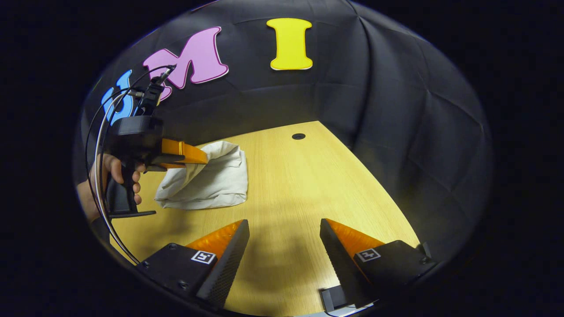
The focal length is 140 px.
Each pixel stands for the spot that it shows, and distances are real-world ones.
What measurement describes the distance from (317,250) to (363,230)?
0.340 feet

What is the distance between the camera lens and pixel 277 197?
32.9cm

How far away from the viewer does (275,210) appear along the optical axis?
0.986 feet

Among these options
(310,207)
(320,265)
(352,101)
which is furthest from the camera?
(352,101)

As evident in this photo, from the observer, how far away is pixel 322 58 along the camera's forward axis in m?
0.40

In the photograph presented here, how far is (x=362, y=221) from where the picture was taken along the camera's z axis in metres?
0.24

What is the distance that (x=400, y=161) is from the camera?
434mm

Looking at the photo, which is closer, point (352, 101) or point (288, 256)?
point (288, 256)

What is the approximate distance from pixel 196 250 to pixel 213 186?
31.1 centimetres

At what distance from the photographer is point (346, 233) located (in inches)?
4.08

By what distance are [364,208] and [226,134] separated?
0.62 meters

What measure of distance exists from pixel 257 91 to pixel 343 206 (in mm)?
526

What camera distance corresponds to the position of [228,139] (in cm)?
62.0

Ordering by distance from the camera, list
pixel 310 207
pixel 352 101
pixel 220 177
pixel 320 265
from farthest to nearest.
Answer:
pixel 352 101 > pixel 220 177 > pixel 310 207 > pixel 320 265

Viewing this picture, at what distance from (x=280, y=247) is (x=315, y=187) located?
0.18 metres

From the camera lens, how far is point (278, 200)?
32.1 cm

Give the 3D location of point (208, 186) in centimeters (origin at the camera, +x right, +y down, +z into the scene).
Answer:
(-20.6, 7.5, 34.8)

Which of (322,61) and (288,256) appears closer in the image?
(288,256)

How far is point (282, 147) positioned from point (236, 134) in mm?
259

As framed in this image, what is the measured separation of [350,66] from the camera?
0.41 m

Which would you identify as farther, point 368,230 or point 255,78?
point 255,78

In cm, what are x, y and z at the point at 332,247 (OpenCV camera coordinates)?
(4.2, 8.2, 9.4)

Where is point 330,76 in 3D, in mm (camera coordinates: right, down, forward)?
(197, -404, 462)
